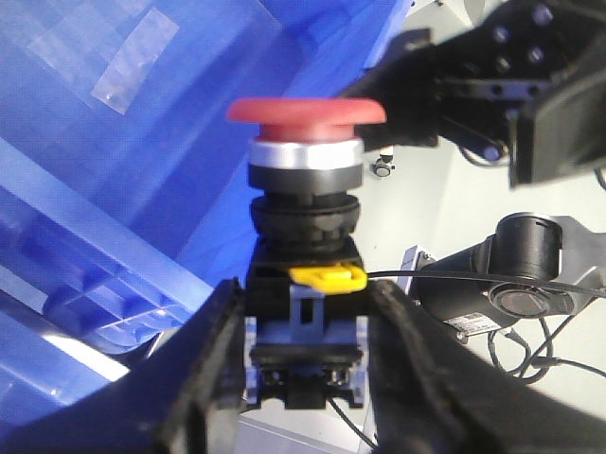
The red button at column 305, row 113 appears at a camera distance of 11 centimetres.
The blue box wall at column 105, row 218 sits 19 centimetres from the camera.
From the viewpoint of this photo, the spot at pixel column 475, row 136 is 22 centimetres away.
The depth of the spot at pixel column 260, row 130 is 12 centimetres.
The distance of the blue box wall at column 105, row 218 from the spot at pixel column 410, row 222 is about 161 centimetres.
